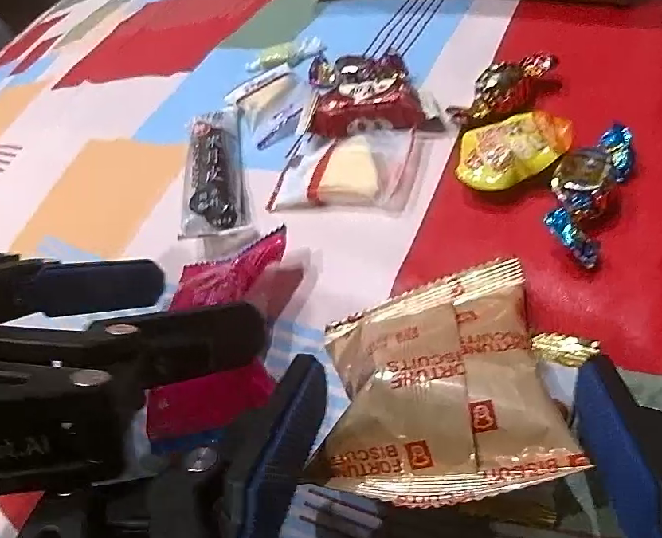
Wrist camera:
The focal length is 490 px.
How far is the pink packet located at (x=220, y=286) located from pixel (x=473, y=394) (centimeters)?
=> Approx. 9.8 centimetres.
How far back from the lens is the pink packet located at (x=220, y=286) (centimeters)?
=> Approx. 16.7 centimetres.
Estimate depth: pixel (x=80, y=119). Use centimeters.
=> Approx. 36.2 centimetres.
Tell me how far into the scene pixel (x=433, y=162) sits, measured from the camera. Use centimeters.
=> Approx. 20.0 centimetres.
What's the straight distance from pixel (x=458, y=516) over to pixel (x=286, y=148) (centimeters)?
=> Approx. 18.1 centimetres.
